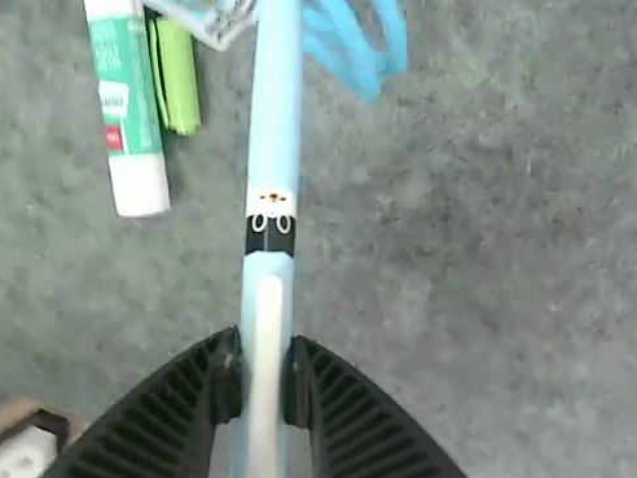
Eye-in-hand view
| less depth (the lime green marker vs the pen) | pen |
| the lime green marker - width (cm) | 1.6 |
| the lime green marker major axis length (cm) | 4.2 |
